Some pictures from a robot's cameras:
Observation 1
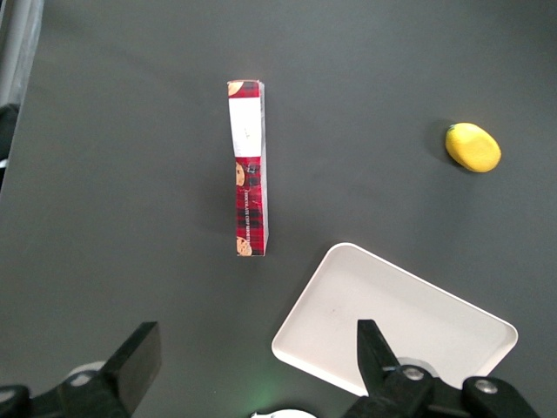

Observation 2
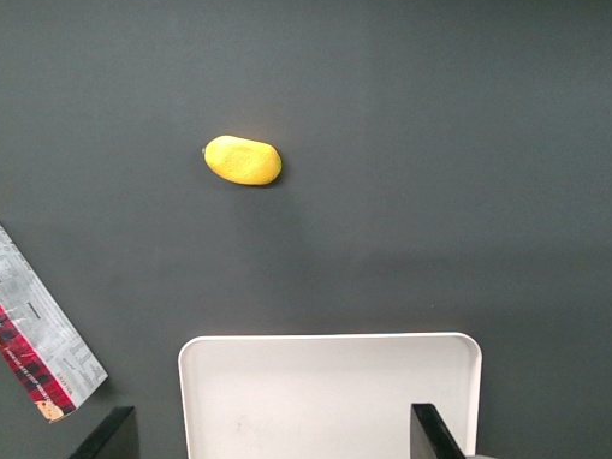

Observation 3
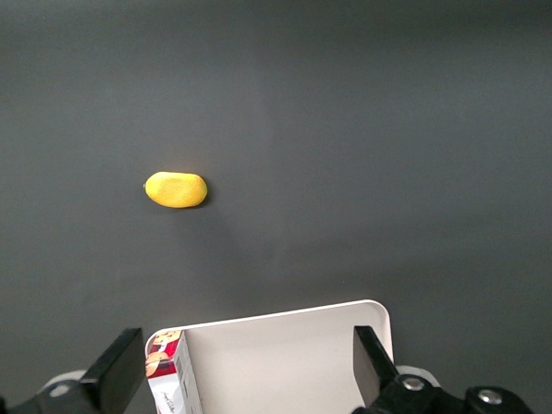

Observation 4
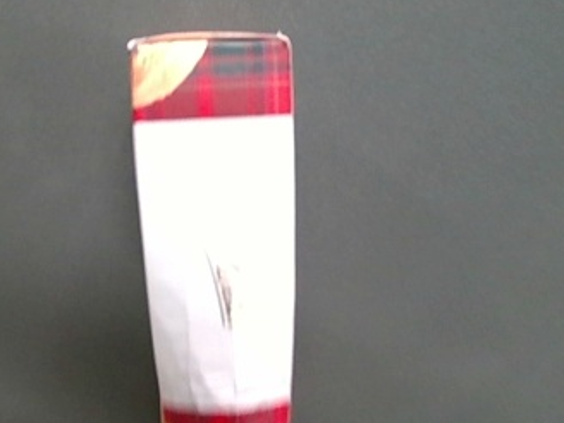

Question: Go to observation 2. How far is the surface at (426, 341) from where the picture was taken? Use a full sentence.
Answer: The range from the camera to the surface at (426, 341) is 568 millimetres.

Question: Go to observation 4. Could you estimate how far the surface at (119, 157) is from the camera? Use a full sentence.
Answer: By my estimate, the surface at (119, 157) is 249 millimetres from the camera.

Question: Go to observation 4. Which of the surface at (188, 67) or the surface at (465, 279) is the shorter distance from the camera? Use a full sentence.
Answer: From the camera's viewpoint, the closer of the surface at (188, 67) and the surface at (465, 279) is the surface at (188, 67).

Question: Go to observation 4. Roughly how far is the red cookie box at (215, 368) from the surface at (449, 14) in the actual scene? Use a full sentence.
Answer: The straight-line distance between the red cookie box at (215, 368) and the surface at (449, 14) is 162 millimetres.

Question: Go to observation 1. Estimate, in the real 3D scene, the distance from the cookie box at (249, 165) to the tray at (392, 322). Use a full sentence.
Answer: Taking depth into account, the cookie box at (249, 165) and the tray at (392, 322) are 384 millimetres apart.

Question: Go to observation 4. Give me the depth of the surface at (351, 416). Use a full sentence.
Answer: Along the camera's viewing axis, the surface at (351, 416) is 268 millimetres out.

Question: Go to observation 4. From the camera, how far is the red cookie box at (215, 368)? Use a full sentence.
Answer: From the lens, the red cookie box at (215, 368) is about 175 millimetres away.

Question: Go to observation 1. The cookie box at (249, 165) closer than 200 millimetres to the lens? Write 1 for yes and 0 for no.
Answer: 0

